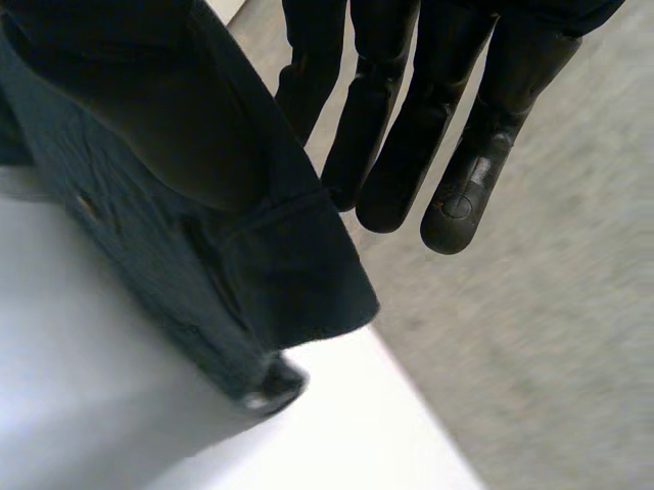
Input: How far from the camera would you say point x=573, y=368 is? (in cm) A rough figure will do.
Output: Somewhere near 62 cm.
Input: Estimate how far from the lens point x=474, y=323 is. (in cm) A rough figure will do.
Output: Close to 69 cm.
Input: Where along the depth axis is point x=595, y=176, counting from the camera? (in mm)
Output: Roughly 595 mm.
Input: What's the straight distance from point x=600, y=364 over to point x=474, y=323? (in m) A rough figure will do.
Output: Around 0.19 m, point to point.
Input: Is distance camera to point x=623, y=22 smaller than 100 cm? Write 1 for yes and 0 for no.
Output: 1
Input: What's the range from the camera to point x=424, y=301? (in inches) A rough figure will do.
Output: Depth: 29 in.
